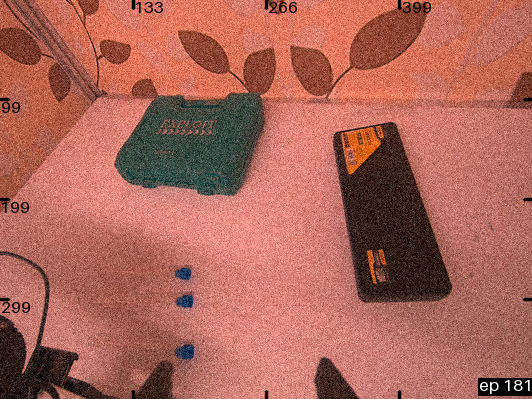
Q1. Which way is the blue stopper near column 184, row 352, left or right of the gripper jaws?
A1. I'd say left.

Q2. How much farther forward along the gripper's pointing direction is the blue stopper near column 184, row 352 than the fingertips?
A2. That'd be 16.9 cm.

